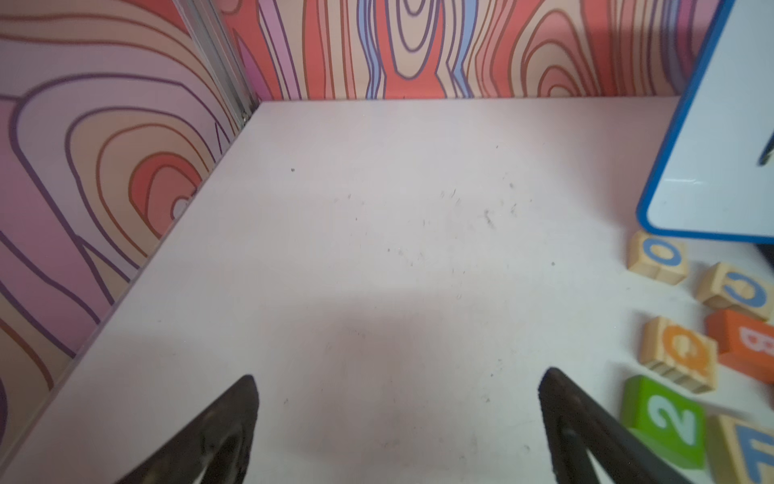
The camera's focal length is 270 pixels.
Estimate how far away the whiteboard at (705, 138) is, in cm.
17.2
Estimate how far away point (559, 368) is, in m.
0.175
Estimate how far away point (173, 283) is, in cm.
23.4
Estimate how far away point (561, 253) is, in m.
0.224
